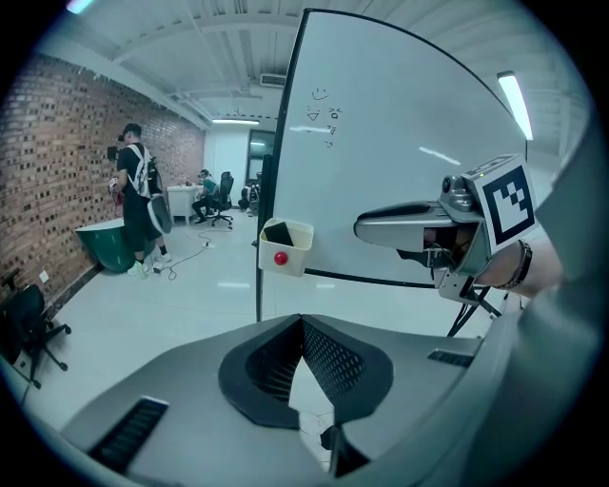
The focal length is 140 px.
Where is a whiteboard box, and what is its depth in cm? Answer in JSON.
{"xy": [301, 232], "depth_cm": 39.0}
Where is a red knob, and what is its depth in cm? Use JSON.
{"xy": [280, 258], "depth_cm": 30.5}
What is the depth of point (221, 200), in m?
3.014
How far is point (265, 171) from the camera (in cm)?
34.1
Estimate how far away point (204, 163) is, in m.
3.492
